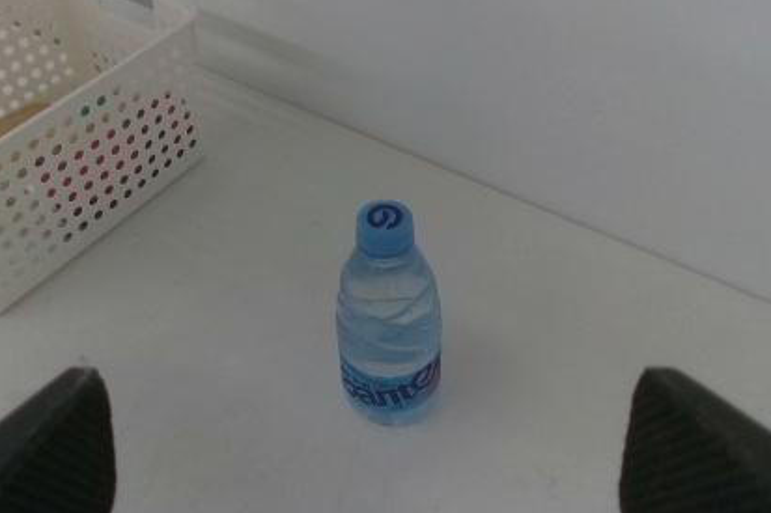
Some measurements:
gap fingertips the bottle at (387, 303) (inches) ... 13.5
